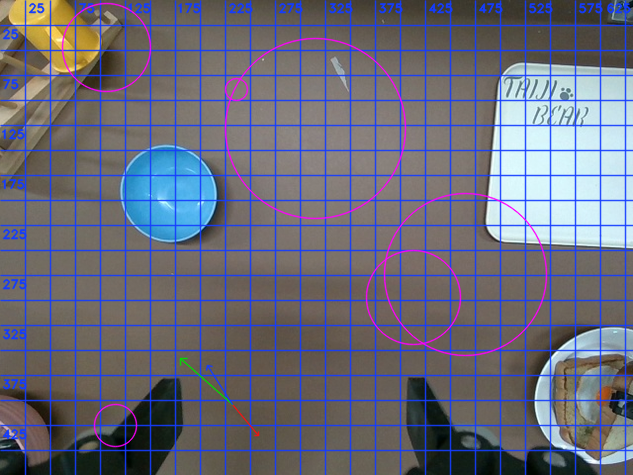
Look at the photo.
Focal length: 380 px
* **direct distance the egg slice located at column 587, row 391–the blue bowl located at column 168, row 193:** 69.5 centimetres.
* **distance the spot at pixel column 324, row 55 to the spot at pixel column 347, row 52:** 3.4 centimetres.
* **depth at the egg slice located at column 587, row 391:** 57.3 centimetres.
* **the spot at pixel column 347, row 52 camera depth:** 56.1 centimetres.
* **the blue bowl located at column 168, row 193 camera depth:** 56.9 centimetres.
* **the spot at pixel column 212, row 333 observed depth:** 60.6 centimetres.
